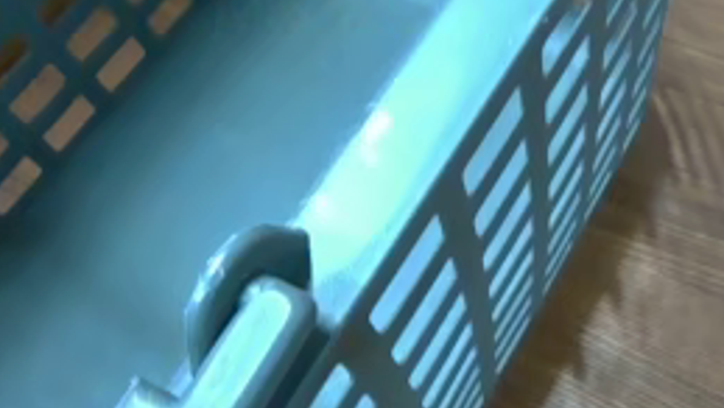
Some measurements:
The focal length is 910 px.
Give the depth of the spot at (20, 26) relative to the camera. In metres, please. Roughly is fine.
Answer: 0.42 m
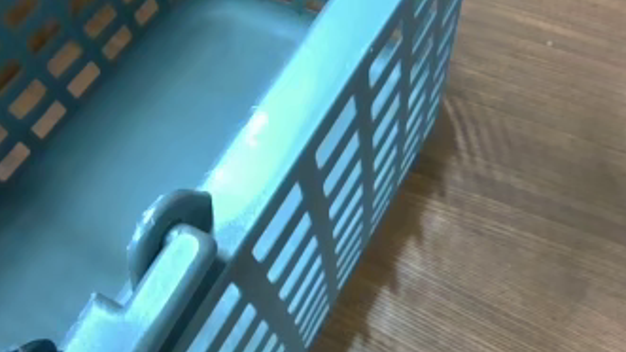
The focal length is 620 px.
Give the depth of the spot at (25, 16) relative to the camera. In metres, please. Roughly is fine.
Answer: 0.39 m
